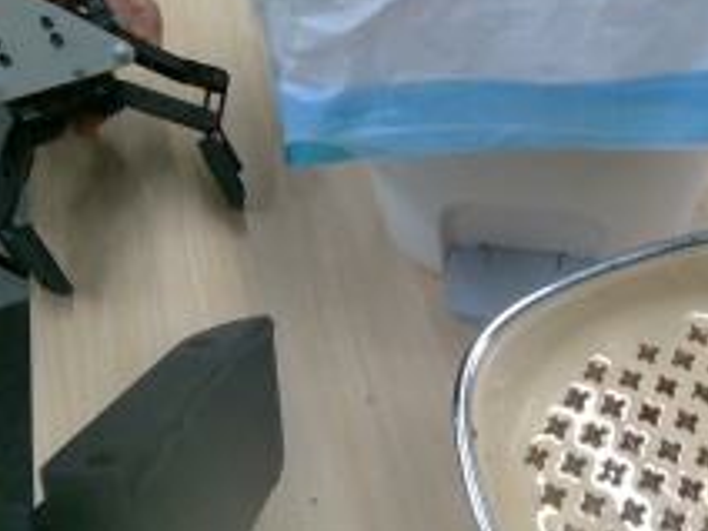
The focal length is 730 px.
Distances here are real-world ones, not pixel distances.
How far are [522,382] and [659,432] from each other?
1.71 inches

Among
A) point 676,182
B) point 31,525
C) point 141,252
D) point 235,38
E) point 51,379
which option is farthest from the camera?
point 235,38

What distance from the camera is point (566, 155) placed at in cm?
26.0

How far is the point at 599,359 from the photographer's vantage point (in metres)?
0.218

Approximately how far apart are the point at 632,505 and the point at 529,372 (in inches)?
1.91

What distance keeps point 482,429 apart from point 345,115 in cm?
9.9

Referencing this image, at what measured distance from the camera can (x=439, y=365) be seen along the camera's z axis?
341 millimetres

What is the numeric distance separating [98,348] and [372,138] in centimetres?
22.2

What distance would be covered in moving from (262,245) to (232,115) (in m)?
0.106

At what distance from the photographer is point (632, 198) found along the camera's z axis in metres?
0.280

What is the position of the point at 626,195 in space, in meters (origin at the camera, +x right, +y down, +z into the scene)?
(0.109, -0.029, 0.279)

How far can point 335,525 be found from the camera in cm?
30.6

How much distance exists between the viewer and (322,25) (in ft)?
0.679

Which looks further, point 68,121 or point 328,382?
point 68,121

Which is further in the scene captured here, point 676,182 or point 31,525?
point 676,182

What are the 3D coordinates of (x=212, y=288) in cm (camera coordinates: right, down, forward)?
(-7.0, 1.3, 39.3)

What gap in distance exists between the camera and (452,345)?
34.7 cm

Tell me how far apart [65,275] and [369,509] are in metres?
0.202

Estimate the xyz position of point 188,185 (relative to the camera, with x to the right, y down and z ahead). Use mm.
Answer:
(-90, -45, 439)

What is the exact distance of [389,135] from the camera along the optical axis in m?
0.218

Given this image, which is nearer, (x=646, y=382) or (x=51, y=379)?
(x=646, y=382)

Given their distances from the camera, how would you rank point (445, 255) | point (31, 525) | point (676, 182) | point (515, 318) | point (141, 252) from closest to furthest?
point (31, 525)
point (515, 318)
point (676, 182)
point (445, 255)
point (141, 252)

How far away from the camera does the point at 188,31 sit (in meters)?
0.524
